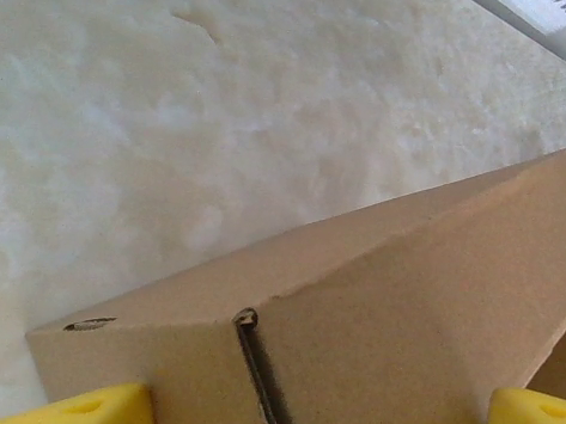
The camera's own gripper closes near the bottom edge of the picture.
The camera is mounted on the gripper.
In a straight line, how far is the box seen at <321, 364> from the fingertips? 2.4 centimeters
